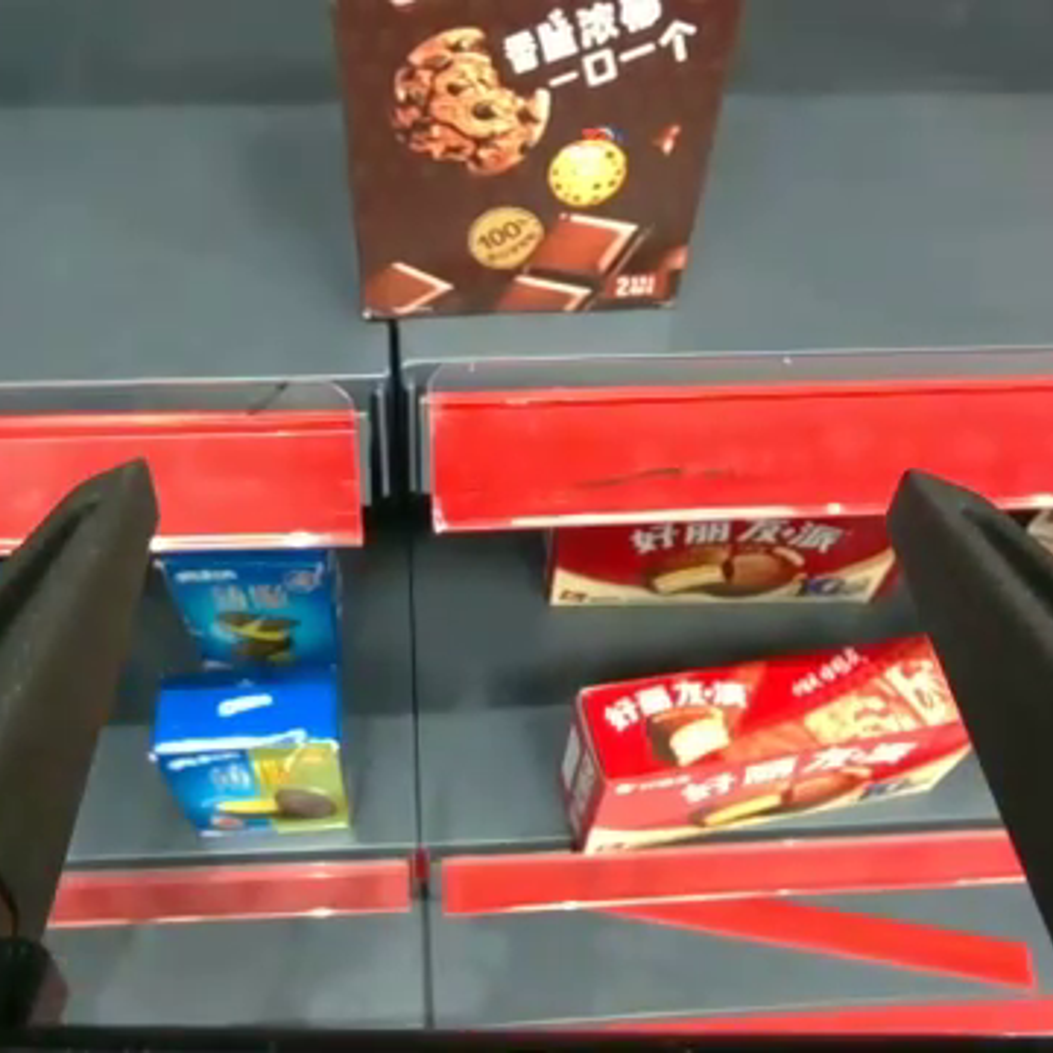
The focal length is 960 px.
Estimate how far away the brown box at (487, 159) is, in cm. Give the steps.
Actual size: about 9.6 cm
Edge pixels: (349, 159), (709, 159)
Size in pixels = 709 - 349 = 360 px
Distance from the camera = focal length * actual size / size in pixels = 960 * 9.6 / 360 = 25.6 cm
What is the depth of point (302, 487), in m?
0.28
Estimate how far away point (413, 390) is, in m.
0.28
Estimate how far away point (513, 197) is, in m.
0.26
